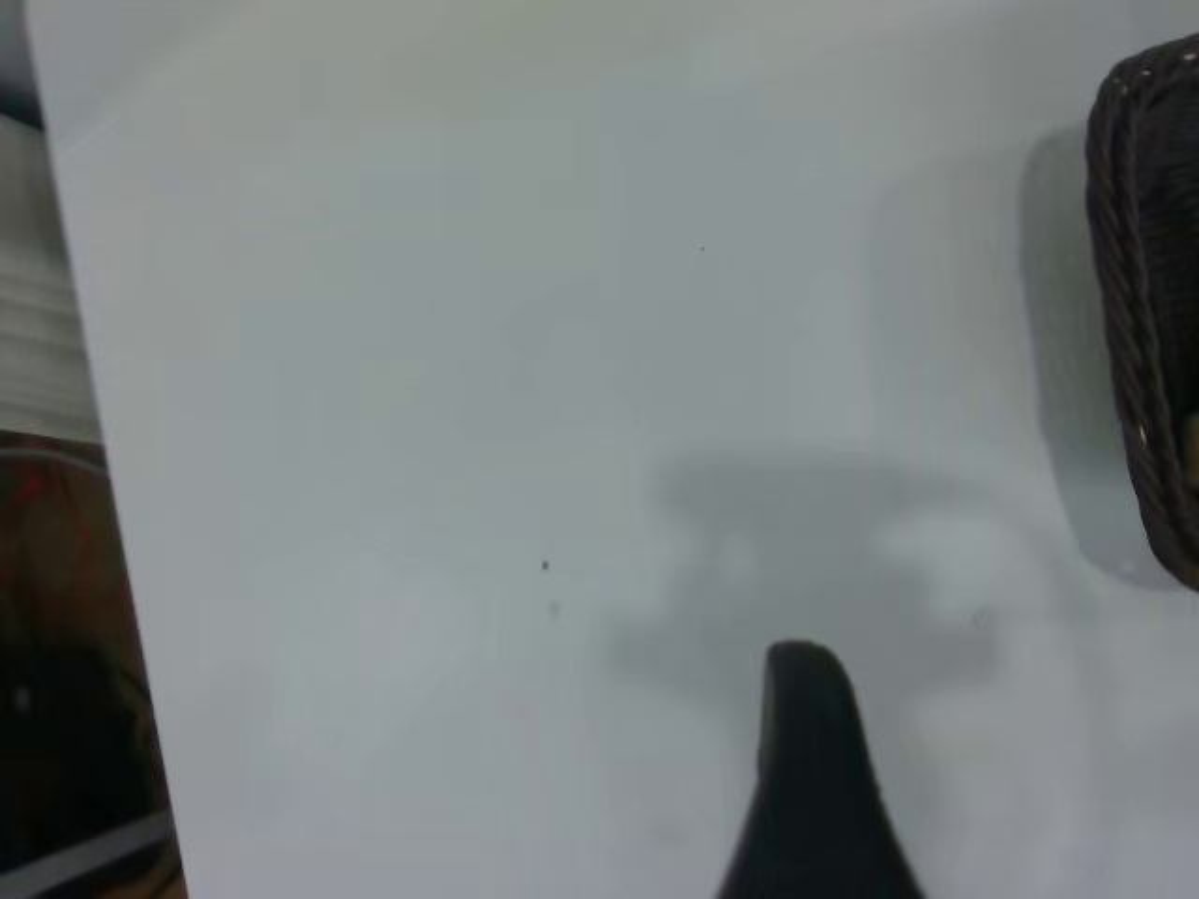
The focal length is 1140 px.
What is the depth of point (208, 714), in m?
0.571
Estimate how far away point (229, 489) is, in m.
0.573
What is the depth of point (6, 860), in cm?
156.9
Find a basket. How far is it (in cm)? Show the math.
Position in the image: (1143, 135)
Edge pixels: (1142, 53), (1142, 523)
Size in the image = 523 - 53 = 470 px
Physical size ~ 16.5 cm
Distance = focal length * physical size / size in the image = 1140 * 16.5 / 470 = 40.0 cm
